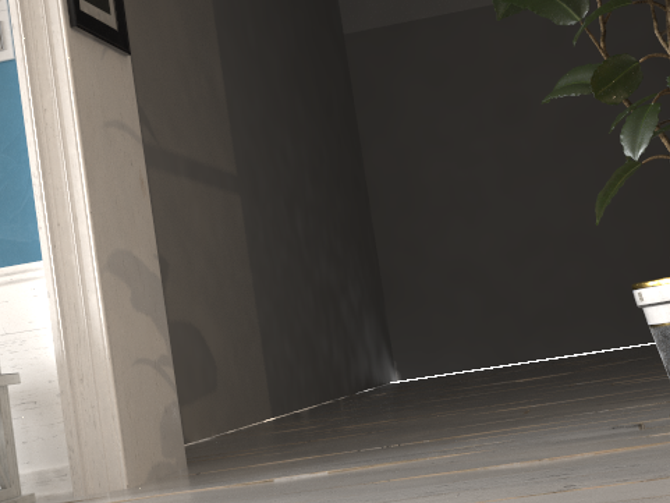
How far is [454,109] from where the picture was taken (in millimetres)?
9038

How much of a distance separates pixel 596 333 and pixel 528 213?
99 cm

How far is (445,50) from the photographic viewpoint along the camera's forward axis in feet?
29.8

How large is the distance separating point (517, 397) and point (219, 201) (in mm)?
1866

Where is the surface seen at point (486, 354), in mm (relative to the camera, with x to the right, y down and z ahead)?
(1103, 747, 8893)

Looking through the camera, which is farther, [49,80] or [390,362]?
[390,362]

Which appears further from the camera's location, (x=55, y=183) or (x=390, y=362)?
(x=390, y=362)

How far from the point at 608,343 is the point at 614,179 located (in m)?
6.39

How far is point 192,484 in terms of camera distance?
291 cm

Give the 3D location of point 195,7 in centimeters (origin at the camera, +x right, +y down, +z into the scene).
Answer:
(-64, -113, 576)

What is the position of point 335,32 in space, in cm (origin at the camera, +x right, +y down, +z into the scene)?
(0, -158, 893)

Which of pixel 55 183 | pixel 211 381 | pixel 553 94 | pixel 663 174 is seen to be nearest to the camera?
pixel 553 94

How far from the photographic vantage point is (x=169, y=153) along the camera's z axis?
5081mm

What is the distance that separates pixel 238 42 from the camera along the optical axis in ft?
21.0

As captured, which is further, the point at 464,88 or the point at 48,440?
the point at 464,88

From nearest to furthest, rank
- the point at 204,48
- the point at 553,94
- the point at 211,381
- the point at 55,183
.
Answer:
the point at 553,94
the point at 55,183
the point at 211,381
the point at 204,48

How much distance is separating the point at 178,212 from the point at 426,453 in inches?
102

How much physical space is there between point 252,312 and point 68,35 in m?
2.80

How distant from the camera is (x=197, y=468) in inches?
133

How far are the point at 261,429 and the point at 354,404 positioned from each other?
1.12 meters

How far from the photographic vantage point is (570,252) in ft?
28.8

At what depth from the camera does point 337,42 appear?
8974 mm

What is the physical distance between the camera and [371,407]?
215 inches
